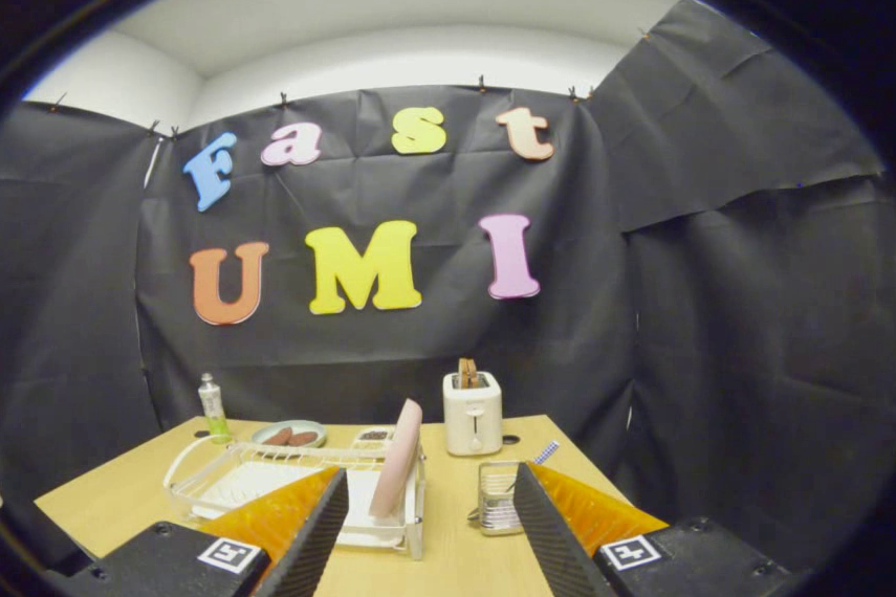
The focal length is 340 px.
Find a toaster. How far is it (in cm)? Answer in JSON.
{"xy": [473, 414], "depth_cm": 67.9}
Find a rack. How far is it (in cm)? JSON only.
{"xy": [256, 478], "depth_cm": 53.3}
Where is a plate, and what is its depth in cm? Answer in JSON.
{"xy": [396, 459], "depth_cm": 36.2}
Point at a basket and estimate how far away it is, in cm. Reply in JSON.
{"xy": [497, 499], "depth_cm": 40.3}
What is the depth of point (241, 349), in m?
0.951
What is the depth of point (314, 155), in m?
0.940
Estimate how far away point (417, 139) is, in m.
0.979
